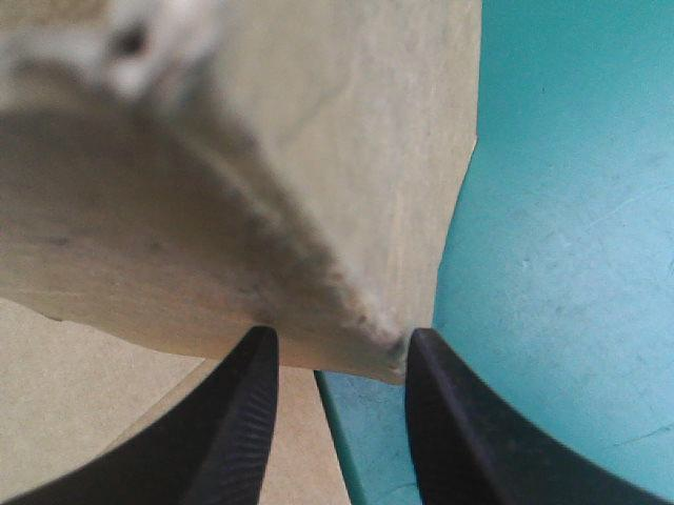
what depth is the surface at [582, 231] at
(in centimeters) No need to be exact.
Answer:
19cm or so.
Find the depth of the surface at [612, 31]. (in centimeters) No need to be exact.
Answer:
Roughly 21cm from the viewpoint.
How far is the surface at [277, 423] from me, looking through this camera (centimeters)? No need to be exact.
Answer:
21cm, roughly.
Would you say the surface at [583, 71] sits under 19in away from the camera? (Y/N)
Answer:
Y.
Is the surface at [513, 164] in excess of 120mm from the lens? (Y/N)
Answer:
Y.
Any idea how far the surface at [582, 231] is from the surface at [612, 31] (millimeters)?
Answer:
Best guess: 82mm.
